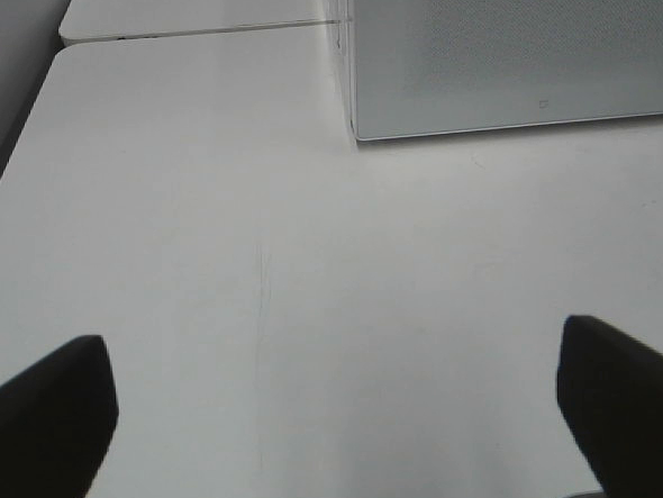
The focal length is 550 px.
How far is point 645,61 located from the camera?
48.4 centimetres

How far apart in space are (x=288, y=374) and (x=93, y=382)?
29.2 cm

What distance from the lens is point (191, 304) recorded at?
0.442 m

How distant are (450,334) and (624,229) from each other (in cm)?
17.9

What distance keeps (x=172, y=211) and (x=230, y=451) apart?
9.01 inches

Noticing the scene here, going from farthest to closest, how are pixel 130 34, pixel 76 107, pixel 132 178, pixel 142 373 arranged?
pixel 130 34
pixel 76 107
pixel 132 178
pixel 142 373

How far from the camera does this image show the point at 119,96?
0.623m

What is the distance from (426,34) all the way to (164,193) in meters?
0.274

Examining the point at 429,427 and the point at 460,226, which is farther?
the point at 460,226

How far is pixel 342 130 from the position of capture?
1.839 feet

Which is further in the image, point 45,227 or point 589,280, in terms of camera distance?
point 45,227

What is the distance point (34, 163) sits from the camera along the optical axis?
22.11 inches

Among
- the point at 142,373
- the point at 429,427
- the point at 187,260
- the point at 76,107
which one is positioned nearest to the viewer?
the point at 429,427

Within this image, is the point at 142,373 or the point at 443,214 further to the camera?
the point at 443,214

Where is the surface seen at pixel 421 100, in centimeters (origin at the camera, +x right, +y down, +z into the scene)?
(8.1, -13.3, 49.4)

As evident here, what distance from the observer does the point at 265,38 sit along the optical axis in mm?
679

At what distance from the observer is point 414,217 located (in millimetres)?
482

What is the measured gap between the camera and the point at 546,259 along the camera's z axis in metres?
0.444

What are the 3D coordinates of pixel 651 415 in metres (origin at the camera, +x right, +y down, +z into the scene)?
(0.052, 0.027, 0.091)

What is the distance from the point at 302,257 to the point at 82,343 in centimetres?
35.1

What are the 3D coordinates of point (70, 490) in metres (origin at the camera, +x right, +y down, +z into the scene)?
(-0.048, 0.044, 0.105)

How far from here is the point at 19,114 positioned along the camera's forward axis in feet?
2.176

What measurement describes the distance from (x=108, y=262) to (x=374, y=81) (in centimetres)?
27.3
